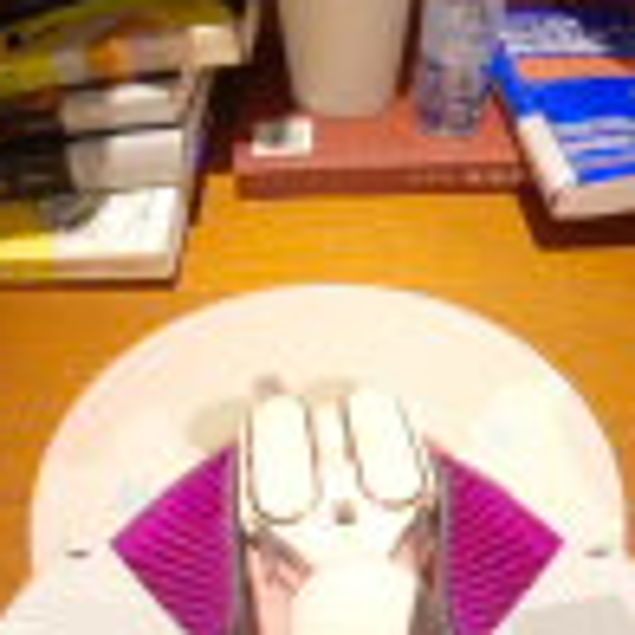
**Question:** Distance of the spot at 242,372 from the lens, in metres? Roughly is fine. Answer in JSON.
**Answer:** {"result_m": 0.24}

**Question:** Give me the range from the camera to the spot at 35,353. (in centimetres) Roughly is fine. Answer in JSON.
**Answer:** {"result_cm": 25}

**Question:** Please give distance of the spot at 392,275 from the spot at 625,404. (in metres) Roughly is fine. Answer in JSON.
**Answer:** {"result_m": 0.13}

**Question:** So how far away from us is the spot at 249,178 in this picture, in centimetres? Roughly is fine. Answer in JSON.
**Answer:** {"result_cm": 30}

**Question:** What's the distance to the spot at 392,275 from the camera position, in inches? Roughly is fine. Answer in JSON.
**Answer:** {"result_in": 11}

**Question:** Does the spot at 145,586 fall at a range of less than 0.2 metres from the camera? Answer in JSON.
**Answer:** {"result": true}

